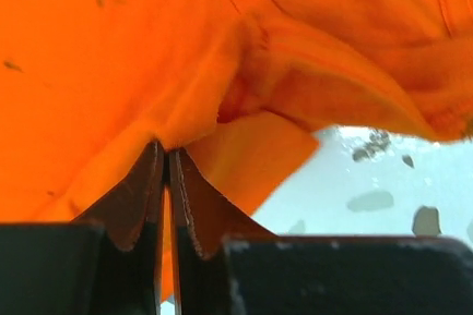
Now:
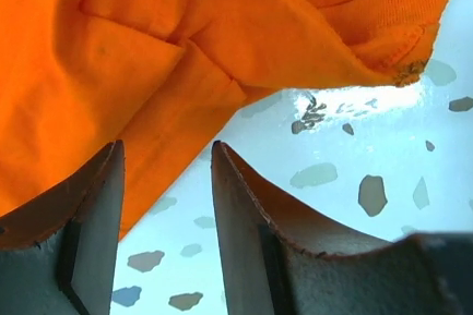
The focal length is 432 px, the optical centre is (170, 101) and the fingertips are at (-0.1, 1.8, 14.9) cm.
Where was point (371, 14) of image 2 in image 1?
[442, 64]
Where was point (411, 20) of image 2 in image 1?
out of view
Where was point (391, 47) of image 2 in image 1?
[461, 98]
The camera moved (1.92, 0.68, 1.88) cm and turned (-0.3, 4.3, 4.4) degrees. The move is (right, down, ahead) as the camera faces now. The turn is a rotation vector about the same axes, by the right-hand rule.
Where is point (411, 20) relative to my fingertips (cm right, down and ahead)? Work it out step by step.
In image 1: out of view, so can't triangulate
Estimated depth ≈ 15.1 cm
Right of the camera = (x − centre x) × depth ÷ focal length = (411 − 170) × 15.1 ÷ 432 = 8.4 cm
Down from the camera = (y − centre y) × depth ÷ focal length = (20 − 101) × 15.1 ÷ 432 = -2.8 cm
Offset = (right, down, depth) − fingertips = (8.4, -2.8, 15.1) − (-0.1, 1.8, 14.9) = (8.5, -4.6, 0.2) cm
Would the fingertips close on that exact spot? no
